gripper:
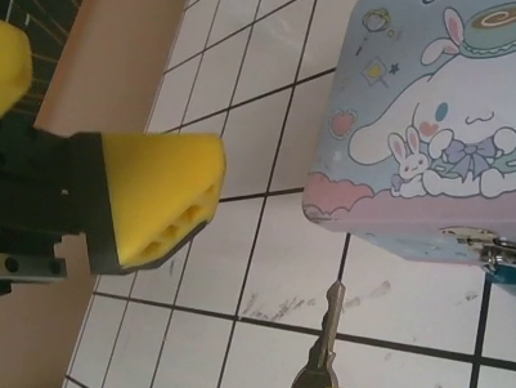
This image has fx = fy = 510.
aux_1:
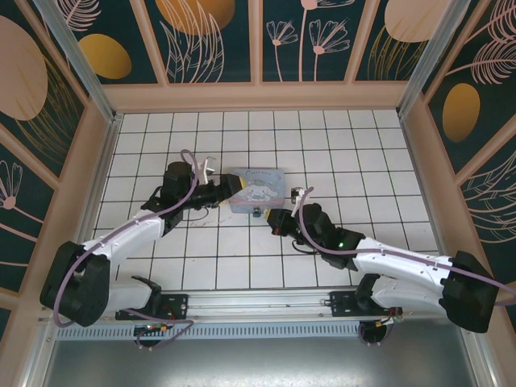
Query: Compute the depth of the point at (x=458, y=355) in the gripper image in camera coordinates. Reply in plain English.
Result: The point at (x=458, y=355) in the gripper image lies at roughly 23.0 centimetres from the camera.
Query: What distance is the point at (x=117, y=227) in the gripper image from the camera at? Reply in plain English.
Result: Looking through the camera, the point at (x=117, y=227) in the gripper image is about 21.2 centimetres away.
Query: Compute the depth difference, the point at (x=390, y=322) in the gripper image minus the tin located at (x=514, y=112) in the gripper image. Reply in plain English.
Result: The point at (x=390, y=322) in the gripper image sits deeper in the scene than the tin located at (x=514, y=112) in the gripper image, by 9.7 centimetres.
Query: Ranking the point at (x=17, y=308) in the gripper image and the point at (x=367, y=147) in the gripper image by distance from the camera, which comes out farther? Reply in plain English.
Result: Between the point at (x=17, y=308) in the gripper image and the point at (x=367, y=147) in the gripper image, the more distant from the lens is the point at (x=17, y=308) in the gripper image.
